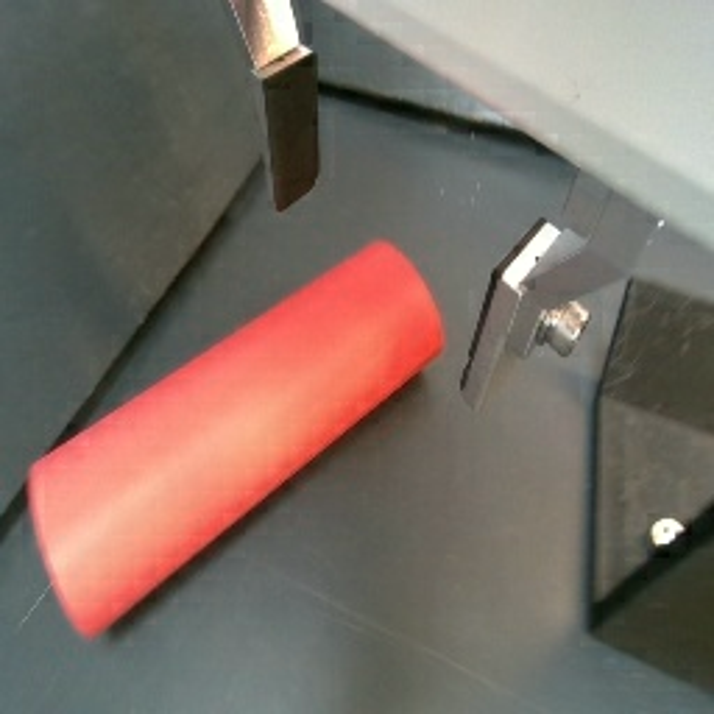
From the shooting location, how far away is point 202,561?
163mm

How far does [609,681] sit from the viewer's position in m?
0.144

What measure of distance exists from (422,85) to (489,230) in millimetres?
105

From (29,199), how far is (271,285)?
109 mm

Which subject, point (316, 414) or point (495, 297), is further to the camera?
point (316, 414)

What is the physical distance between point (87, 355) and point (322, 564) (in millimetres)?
124

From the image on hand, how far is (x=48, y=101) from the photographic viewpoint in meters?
0.193

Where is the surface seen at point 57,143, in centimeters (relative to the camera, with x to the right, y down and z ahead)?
(-13.0, -7.3, 19.3)

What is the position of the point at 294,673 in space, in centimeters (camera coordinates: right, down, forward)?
(-1.8, 7.8, 14.5)

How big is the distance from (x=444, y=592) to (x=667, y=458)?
0.335ft

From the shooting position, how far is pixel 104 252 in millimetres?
202

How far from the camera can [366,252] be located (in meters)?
0.192

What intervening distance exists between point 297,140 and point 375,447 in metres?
0.096

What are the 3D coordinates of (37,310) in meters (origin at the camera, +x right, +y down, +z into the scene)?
(-0.129, -0.015, 0.180)

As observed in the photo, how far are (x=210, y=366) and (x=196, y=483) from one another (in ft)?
0.109

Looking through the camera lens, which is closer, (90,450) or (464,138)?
(90,450)

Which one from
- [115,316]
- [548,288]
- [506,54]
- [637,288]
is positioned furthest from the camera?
[115,316]

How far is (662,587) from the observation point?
0.118 m

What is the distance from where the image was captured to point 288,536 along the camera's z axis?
6.58 inches

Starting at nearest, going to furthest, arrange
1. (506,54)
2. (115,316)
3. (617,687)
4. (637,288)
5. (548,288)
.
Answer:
1. (506,54)
2. (548,288)
3. (617,687)
4. (637,288)
5. (115,316)

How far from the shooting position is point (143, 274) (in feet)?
0.702

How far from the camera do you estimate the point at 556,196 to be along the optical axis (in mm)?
271

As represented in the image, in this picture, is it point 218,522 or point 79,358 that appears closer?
point 218,522
